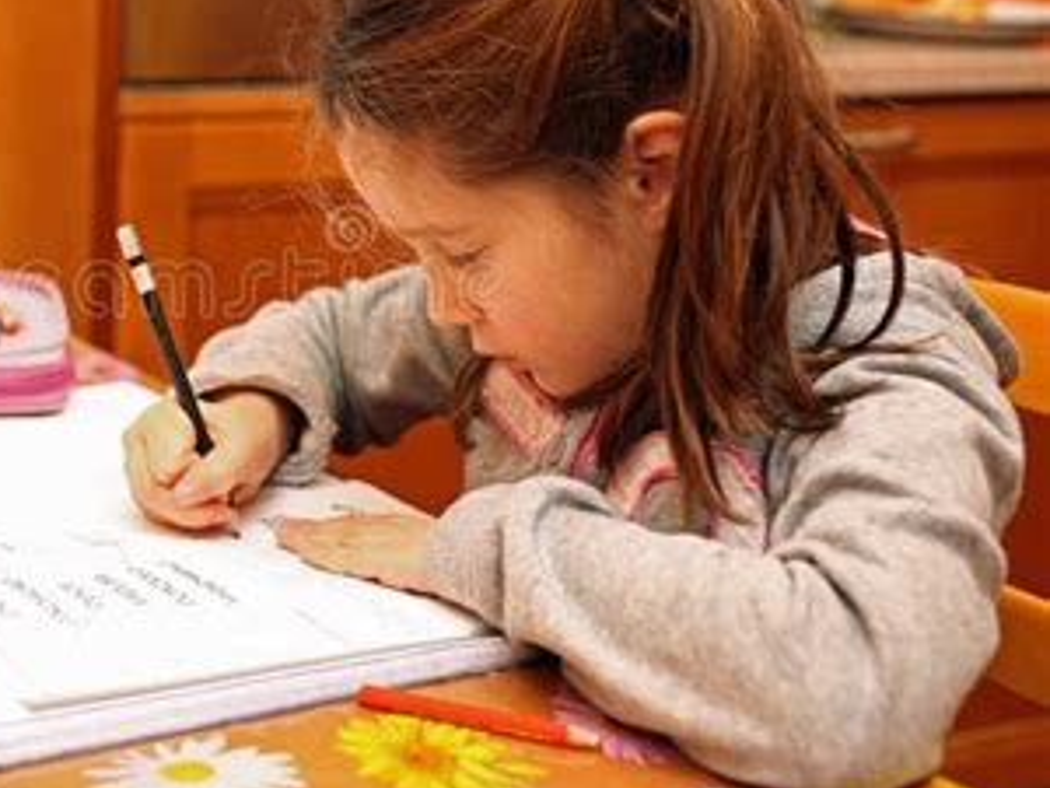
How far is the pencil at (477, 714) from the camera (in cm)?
86.1
